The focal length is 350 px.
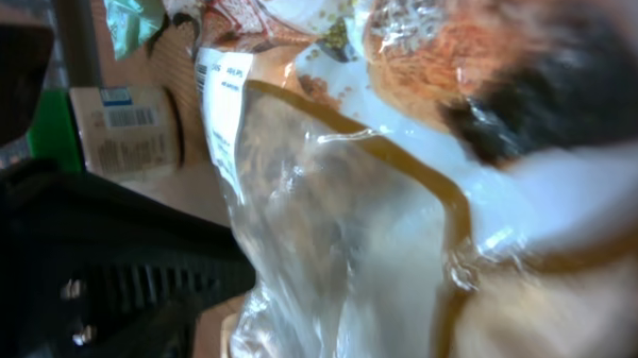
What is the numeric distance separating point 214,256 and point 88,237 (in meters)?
0.043

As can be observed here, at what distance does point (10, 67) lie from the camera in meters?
0.099

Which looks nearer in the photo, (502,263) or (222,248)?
(502,263)

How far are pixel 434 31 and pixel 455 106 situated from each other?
16 millimetres

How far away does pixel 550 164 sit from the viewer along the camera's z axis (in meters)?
0.057

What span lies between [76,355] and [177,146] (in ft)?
0.482

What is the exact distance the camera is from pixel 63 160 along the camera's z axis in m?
0.198

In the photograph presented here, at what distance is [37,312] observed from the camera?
113mm

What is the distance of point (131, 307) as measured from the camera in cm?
12.4

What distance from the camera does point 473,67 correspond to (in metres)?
0.064

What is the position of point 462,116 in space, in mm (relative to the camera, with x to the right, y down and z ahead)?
(27, -12, 65)

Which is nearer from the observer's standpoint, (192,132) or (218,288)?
(218,288)

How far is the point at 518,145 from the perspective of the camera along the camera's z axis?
0.061m

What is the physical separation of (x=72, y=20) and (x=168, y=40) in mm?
359

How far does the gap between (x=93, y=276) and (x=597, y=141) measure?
14.3 centimetres

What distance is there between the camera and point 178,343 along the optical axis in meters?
0.079

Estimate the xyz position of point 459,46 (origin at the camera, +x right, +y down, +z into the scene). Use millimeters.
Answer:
(27, -25, 66)

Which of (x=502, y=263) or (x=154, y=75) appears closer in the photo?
(x=502, y=263)

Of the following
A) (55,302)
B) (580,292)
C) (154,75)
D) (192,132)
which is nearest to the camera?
(580,292)

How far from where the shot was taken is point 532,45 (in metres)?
0.058

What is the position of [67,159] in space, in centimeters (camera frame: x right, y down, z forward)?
(-15.0, -1.1, 20.0)

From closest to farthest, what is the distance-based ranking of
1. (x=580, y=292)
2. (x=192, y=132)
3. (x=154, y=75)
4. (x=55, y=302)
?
1. (x=580, y=292)
2. (x=55, y=302)
3. (x=192, y=132)
4. (x=154, y=75)

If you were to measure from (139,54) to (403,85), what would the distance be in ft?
0.935
